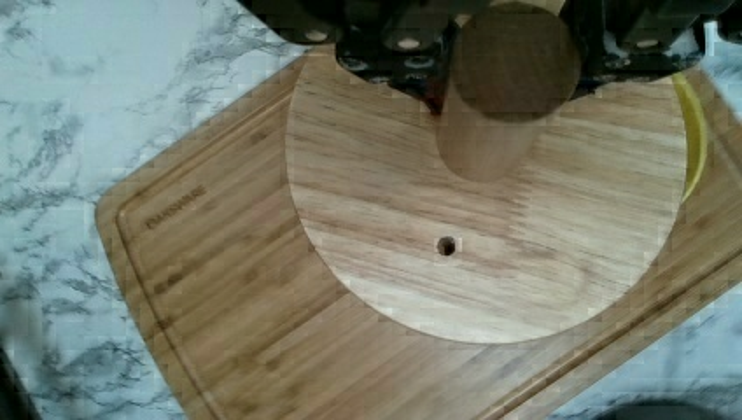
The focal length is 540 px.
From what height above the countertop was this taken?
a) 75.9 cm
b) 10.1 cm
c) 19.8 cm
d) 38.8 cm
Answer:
d
